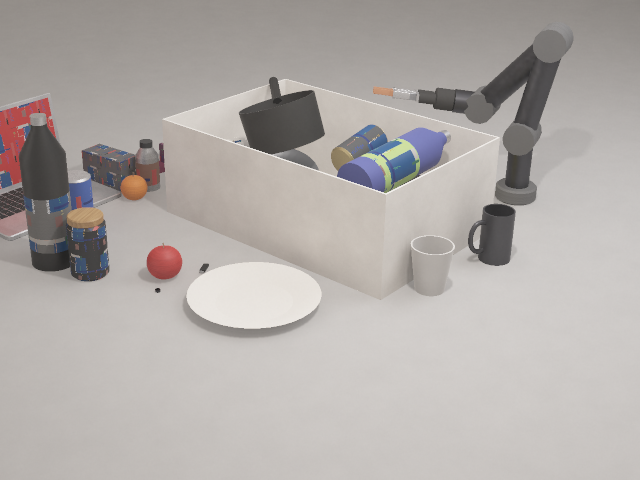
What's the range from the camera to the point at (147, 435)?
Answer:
1.50m
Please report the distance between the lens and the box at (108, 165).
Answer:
2.31m
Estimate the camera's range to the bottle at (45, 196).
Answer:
1.89m
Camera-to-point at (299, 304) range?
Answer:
1.85m
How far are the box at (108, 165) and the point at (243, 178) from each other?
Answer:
0.45m
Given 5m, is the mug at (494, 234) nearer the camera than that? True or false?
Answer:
True
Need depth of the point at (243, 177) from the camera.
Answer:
2.02m
